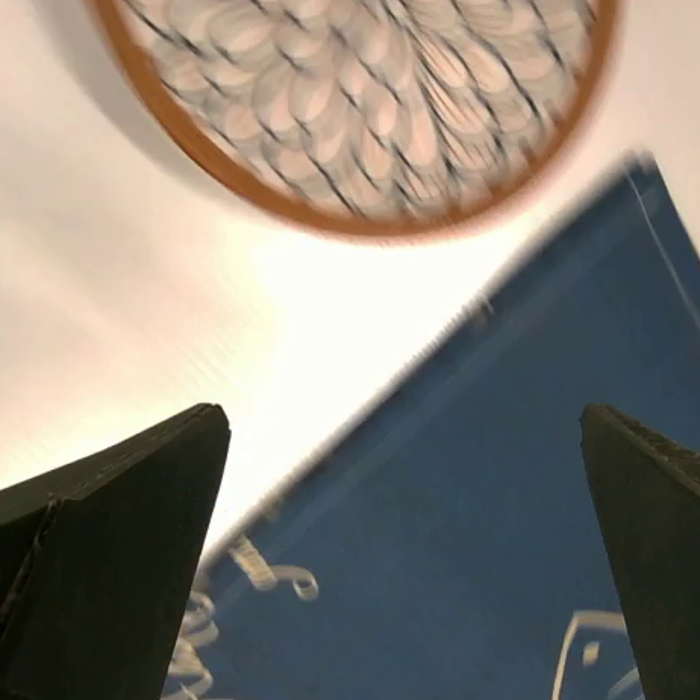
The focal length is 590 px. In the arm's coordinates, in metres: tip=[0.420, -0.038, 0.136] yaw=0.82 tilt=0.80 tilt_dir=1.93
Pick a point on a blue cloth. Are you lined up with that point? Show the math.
Blue cloth: pixel (453, 584)
Going straight down, the gripper lands at: (296, 340)
Error right in the image ≈ 0.079 m
Error up in the image ≈ -0.139 m
Image right, in the arm's axes = (cos(yaw), sin(yaw)) = (cos(0.82), sin(0.82)) = (0.682, 0.731)
Image up, in the arm's axes = (-sin(yaw), cos(yaw)) = (-0.731, 0.682)
Move = error right * image right + error up * image up = 0.079 * (0.682, 0.731) + (-0.139) * (-0.731, 0.682) = (0.155, -0.037) m
Goal = tip + move = (0.420, -0.038) + (0.155, -0.037) = (0.575, -0.075) m
Length of the move = sqrt(0.155^2 + (-0.037)^2) = 0.159 m
Lined up (within 0.02 m)? 0.159 >= 0.02, so no
